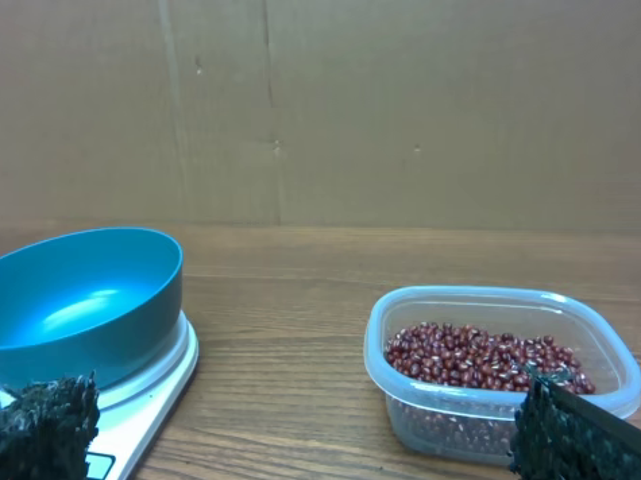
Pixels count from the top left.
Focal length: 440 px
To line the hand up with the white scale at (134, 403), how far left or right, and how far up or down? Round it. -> 5 inches left and 7 inches down
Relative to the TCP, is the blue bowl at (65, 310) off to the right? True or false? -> false
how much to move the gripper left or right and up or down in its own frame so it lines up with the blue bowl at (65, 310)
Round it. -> 9 inches left and 6 inches down
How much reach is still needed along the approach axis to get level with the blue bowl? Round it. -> 10 inches
